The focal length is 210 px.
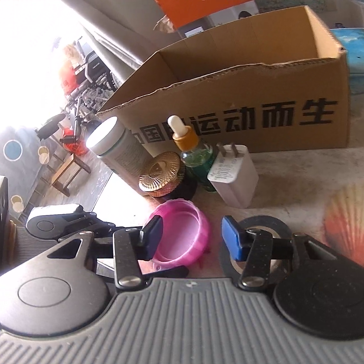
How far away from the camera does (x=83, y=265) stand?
0.210ft

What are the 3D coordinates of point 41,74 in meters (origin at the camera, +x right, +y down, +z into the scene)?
(-1.600, -1.179, 1.723)

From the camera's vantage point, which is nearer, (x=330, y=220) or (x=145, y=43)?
(x=330, y=220)

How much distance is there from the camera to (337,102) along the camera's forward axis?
13.6 cm

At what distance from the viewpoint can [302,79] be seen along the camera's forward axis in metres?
0.14

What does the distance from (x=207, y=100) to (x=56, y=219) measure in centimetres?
20.0

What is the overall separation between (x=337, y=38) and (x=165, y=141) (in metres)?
0.47

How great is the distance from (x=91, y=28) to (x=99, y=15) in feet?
0.35

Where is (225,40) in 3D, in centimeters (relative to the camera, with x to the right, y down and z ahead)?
(7.7, -26.0, 31.4)

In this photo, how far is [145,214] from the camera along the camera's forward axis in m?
0.28

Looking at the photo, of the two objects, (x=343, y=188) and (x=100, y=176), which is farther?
(x=100, y=176)

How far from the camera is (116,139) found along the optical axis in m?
0.23

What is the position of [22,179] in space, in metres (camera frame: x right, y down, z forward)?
(-1.702, -0.002, 1.749)

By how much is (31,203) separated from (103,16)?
6.359ft

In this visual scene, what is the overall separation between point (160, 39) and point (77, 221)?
149.5 cm

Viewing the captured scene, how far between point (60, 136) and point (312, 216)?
91.68 inches

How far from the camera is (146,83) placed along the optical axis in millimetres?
356

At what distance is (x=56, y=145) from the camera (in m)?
2.04

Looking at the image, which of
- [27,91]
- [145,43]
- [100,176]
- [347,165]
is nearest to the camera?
[347,165]

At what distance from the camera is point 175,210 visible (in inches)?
8.96

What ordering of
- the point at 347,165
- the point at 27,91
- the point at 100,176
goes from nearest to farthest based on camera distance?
the point at 347,165 < the point at 100,176 < the point at 27,91

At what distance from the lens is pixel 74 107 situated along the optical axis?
1652 millimetres

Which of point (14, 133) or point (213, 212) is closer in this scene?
point (213, 212)
